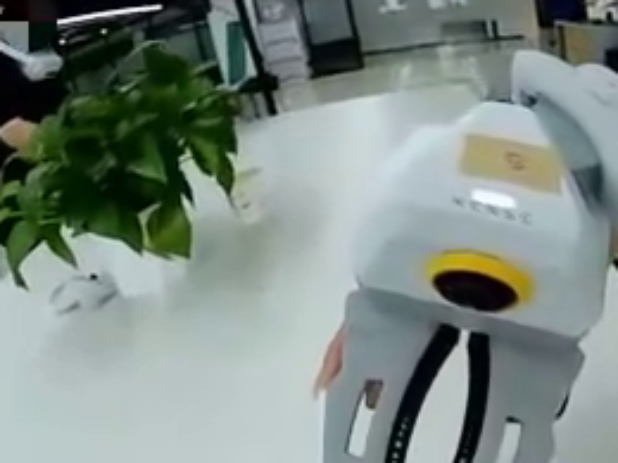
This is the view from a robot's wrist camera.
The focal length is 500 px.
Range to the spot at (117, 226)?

572 millimetres.

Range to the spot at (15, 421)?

517 millimetres.

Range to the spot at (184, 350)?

560 millimetres.

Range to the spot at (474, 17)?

6034 millimetres.

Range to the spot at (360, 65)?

6586 millimetres.

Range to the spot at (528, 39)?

5840 millimetres.

